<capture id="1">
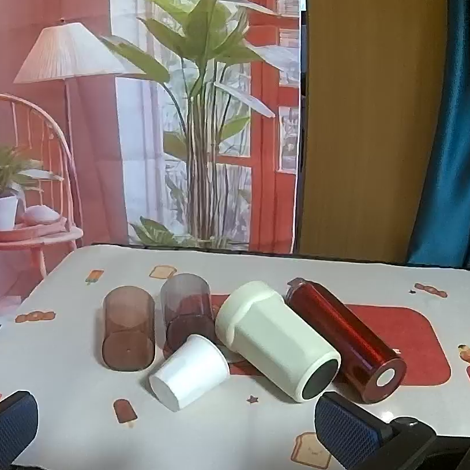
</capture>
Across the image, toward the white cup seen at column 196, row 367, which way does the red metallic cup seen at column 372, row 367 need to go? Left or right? left
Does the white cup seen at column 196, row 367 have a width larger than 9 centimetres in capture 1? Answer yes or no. no
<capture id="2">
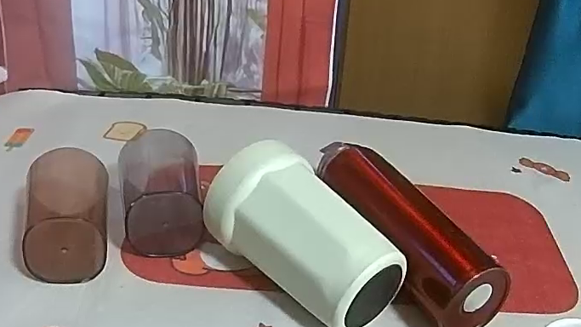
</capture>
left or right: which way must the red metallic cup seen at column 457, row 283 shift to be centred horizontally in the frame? left
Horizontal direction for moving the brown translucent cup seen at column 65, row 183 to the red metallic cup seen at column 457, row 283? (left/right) right
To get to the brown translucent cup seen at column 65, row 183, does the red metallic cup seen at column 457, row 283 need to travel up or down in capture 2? up
